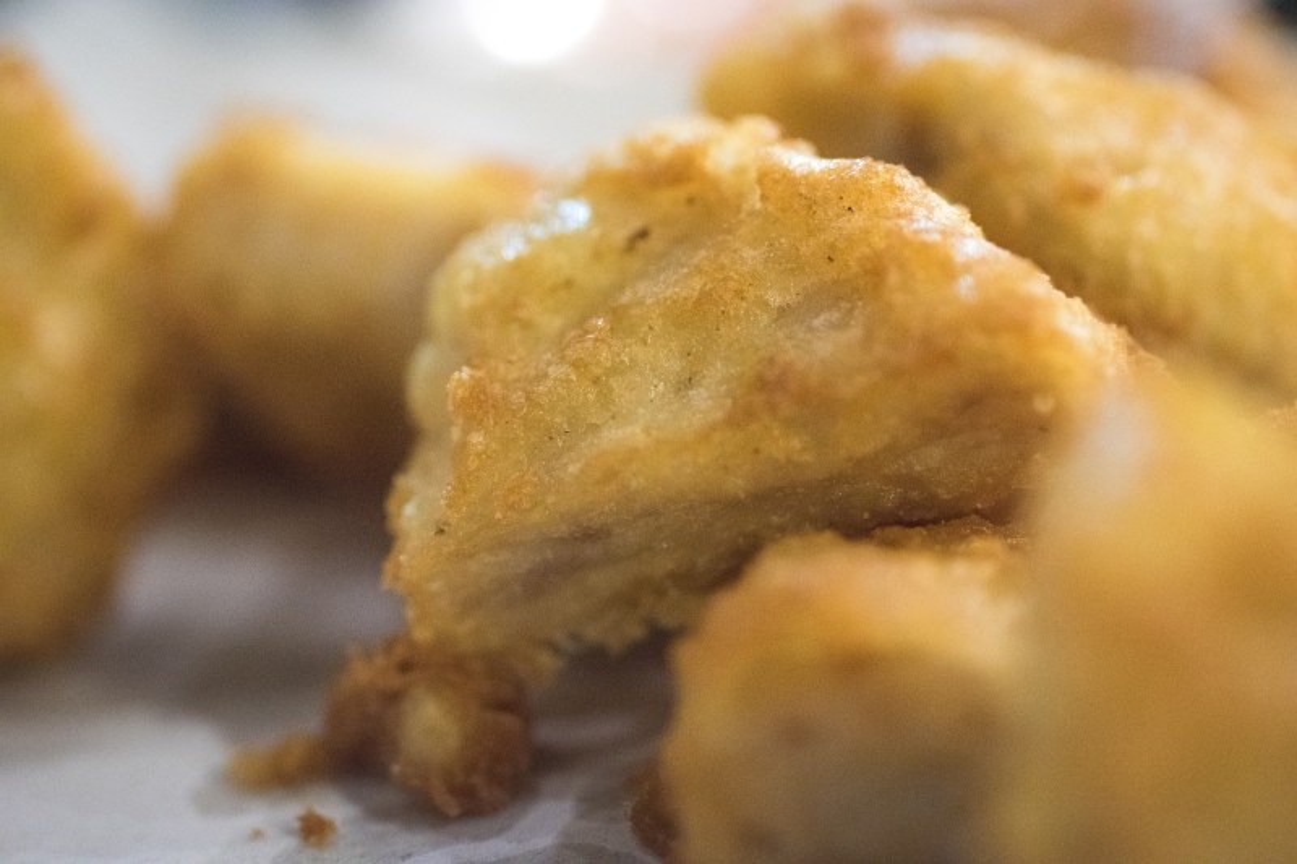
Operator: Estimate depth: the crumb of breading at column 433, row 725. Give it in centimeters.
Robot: 11.5cm, roughly.
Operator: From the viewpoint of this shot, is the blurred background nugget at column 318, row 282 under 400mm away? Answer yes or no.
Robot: Yes
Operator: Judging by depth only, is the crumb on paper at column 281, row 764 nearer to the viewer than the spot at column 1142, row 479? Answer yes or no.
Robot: No
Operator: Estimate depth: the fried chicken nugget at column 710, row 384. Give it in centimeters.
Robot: 10.5cm or so.
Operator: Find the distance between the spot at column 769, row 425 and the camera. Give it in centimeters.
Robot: Depth: 10.2cm.
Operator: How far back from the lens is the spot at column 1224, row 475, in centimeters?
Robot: Roughly 8.4cm.
